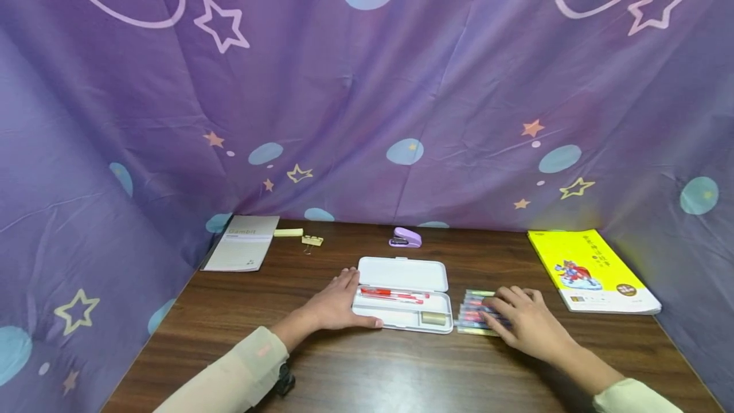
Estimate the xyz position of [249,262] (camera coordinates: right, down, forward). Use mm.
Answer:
(-265, 147, 687)

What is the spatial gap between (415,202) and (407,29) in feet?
1.283

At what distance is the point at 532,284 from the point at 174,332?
2.515ft

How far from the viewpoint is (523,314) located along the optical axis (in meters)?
0.472

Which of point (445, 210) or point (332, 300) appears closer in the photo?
point (332, 300)

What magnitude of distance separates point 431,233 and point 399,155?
1.016ft

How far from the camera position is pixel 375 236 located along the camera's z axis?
2.490 ft

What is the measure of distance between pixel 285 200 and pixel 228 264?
0.223 meters

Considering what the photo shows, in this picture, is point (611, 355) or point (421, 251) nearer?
point (611, 355)

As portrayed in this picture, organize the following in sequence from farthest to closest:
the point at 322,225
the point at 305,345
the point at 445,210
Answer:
1. the point at 322,225
2. the point at 445,210
3. the point at 305,345

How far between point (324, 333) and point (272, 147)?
42.6 cm

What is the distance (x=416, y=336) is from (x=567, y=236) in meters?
0.501

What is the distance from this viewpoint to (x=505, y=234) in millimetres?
770

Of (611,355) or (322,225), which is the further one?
(322,225)

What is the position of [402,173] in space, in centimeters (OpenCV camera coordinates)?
(9.6, -8.2, 60.2)

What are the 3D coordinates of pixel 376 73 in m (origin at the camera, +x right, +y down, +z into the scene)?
(0.031, -0.240, 0.451)

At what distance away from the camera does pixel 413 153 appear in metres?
0.553

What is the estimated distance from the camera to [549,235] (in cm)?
72.8

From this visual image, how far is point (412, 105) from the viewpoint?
0.470m

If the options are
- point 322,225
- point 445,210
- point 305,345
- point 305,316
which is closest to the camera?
point 305,316

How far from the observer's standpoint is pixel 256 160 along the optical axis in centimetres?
56.9

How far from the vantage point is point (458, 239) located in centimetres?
75.5

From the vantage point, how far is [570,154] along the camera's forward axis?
541 mm
